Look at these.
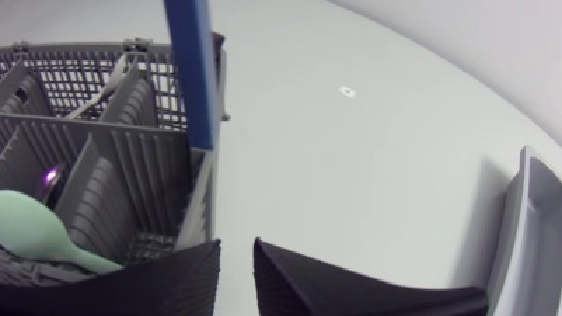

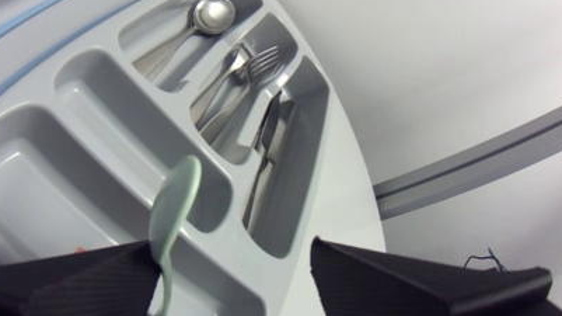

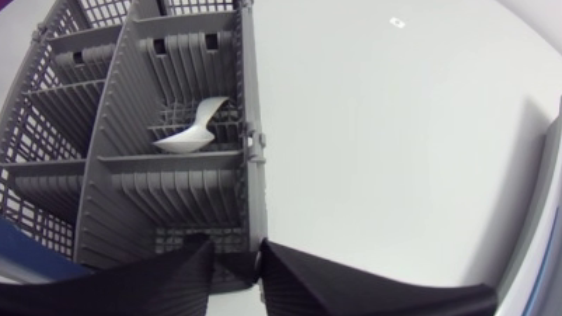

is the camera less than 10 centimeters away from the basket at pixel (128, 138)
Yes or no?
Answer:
no
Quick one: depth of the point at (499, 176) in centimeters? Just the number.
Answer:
26.9
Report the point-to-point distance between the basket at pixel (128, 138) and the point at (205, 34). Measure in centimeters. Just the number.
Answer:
8.4
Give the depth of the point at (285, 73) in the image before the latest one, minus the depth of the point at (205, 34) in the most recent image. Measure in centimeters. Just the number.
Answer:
13.0
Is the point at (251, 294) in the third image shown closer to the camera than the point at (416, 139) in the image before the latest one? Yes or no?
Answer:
yes
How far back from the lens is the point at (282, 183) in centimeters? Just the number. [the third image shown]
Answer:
25.2
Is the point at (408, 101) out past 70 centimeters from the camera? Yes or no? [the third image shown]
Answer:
no
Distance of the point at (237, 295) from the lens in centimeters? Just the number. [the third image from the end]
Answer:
20.6
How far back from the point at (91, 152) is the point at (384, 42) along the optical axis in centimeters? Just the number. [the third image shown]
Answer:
20.6
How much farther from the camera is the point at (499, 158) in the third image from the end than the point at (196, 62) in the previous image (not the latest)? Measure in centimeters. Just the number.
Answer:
11.3
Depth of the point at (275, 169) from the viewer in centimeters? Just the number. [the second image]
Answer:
30.9
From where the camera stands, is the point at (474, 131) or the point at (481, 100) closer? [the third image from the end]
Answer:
point at (474, 131)
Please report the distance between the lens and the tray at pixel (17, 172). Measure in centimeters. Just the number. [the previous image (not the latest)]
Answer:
12.3
